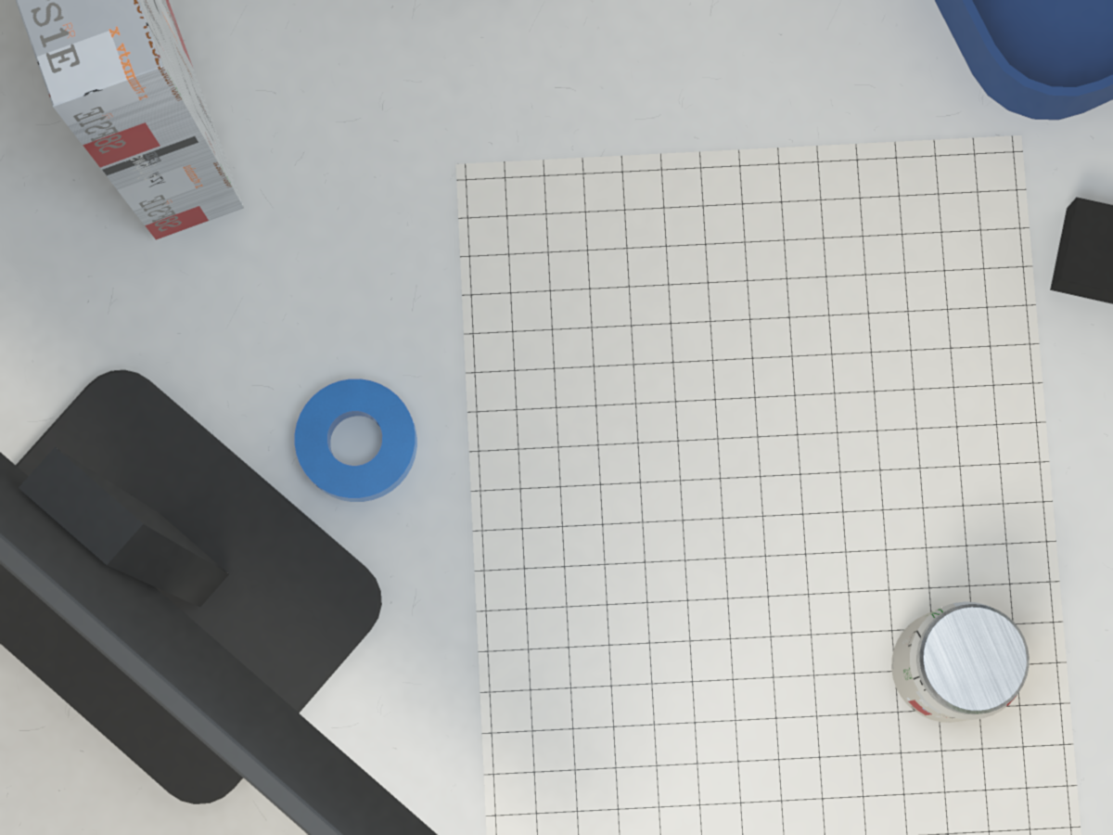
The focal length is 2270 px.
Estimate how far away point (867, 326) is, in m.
1.34
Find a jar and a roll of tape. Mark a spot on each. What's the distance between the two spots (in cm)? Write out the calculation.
Jar: pixel (960, 662), depth ≈ 121.3 cm
Roll of tape: pixel (340, 408), depth ≈ 131.4 cm
Offset in the image plane ≈ 36.7 cm
Depth offset = 131.4 − 121.3 = 10.1 cm
Straight-line distance = √(offset in the image plane² + depth offset²) = √(36.7² + 10.1²) = 38.1 cm
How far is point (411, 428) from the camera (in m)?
1.31
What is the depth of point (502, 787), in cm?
129.8
